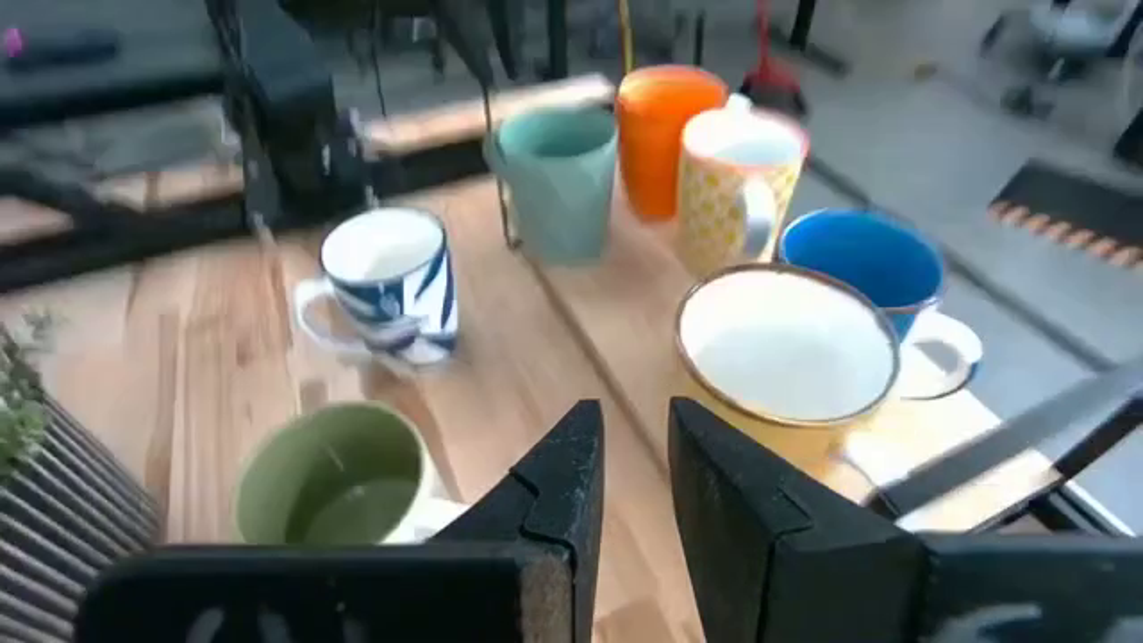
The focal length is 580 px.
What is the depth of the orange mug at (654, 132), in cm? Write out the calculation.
True size ≈ 11.2 cm
Edges: (626, 196), (685, 66)
Size in the image = √((685 - 626)² + (196 - 66)²) = 143 px
Depth = focal length × true size / size in the image = 580 × 11.2 / 143 = 45.4 cm
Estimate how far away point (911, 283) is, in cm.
31.8
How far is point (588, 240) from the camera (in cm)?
45.8
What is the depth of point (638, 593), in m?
0.332
